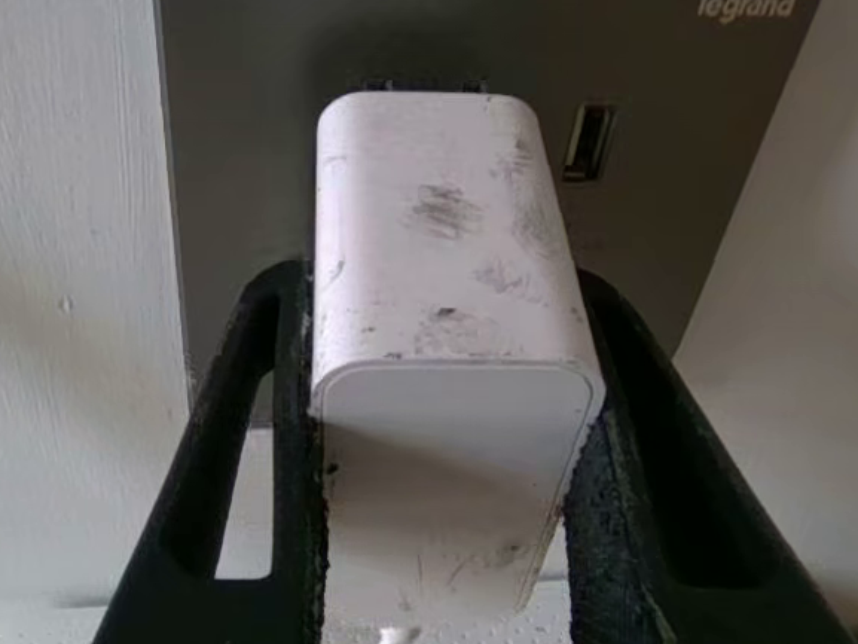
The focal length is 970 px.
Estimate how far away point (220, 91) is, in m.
0.130
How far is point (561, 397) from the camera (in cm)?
9.9
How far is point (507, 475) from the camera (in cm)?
10.8
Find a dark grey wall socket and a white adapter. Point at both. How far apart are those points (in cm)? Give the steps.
Dark grey wall socket: at (634, 31), depth ≈ 12.8 cm
White adapter: at (455, 359), depth ≈ 9.6 cm
Difference in the image plane ≈ 5.1 cm
Depth difference = 12.8 − 9.6 = 3.2 cm
Straight-line distance = √(difference in the image plane² + depth difference²) = √(5.1² + 3.2²) = 6.0 cm
